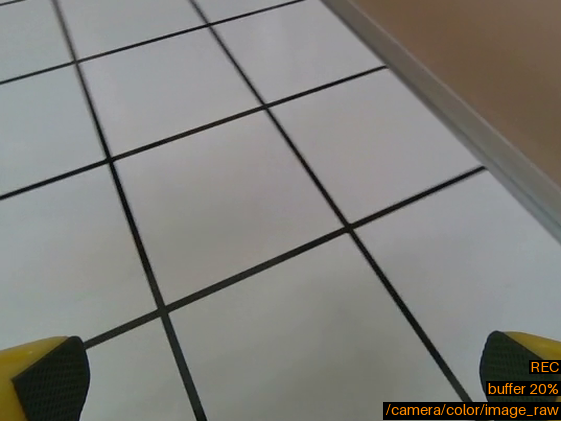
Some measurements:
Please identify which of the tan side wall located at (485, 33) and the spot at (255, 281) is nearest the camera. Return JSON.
{"result": "spot at (255, 281)"}

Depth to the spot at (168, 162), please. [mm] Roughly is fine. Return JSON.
{"result_mm": 238}

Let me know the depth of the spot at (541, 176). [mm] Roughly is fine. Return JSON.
{"result_mm": 237}

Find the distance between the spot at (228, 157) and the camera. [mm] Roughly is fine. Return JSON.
{"result_mm": 241}

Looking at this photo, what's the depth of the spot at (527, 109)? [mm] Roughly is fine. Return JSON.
{"result_mm": 258}

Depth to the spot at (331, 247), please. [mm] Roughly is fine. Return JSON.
{"result_mm": 210}

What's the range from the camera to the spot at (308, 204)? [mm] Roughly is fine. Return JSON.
{"result_mm": 224}

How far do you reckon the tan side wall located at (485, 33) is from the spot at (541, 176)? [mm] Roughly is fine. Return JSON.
{"result_mm": 105}

